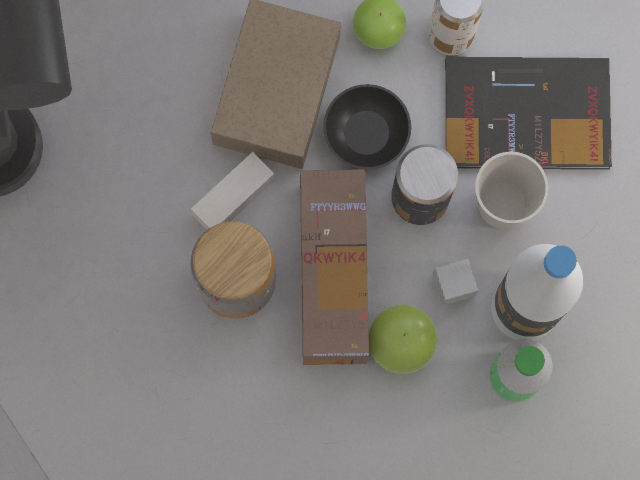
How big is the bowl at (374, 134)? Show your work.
Actual size ≈ 9.7 cm
Opposite edges: (336, 96), (397, 157)
Apparent size = √((397 - 336)² + (157 - 96)²) = 86 px
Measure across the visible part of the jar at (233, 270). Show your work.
Actual size ≈ 9.0 cm
Opposite edges: (191, 270), (275, 270)
Apparent size = 275 - 191 = 84 px
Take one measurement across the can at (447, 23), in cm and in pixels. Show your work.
Actual size ≈ 5.1 cm
Opposite edges: (430, 20), (475, 30)
Apparent size = √((475 - 430)² + (30 - 20)²) = 46 px
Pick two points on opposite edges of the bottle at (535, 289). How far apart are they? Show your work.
Actual size ≈ 7.4 cm
Opposite edges: (510, 267), (564, 315)
Apparent size = √((564 - 510)² + (315 - 267)²) = 72 px
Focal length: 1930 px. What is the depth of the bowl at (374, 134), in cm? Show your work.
Depth = focal length × actual size / apparent size = 1930 × 9.7 / 86 = 217.7 cm
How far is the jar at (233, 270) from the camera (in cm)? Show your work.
Depth = focal length × actual size / apparent size = 1930 × 9.0 / 84 = 206.8 cm
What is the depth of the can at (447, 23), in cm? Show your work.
Depth = focal length × actual size / apparent size = 1930 × 5.1 / 46 = 214.0 cm
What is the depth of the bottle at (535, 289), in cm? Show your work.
Depth = focal length × actual size / apparent size = 1930 × 7.4 / 72 = 198.4 cm
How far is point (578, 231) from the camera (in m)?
2.181
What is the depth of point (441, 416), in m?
2.140
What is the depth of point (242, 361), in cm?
214.9
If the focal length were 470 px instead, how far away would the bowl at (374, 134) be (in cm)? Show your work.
Depth = focal length × actual size / apparent size = 470 × 9.7 / 86 = 53.0 cm
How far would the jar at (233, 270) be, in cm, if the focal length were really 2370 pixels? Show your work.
Depth = focal length × actual size / apparent size = 2370 × 9.0 / 84 = 253.9 cm
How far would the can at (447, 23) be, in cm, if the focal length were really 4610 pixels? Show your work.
Depth = focal length × actual size / apparent size = 4610 × 5.1 / 46 = 511.1 cm
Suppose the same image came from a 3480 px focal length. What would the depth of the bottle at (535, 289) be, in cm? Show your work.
Depth = focal length × actual size / apparent size = 3480 × 7.4 / 72 = 357.7 cm
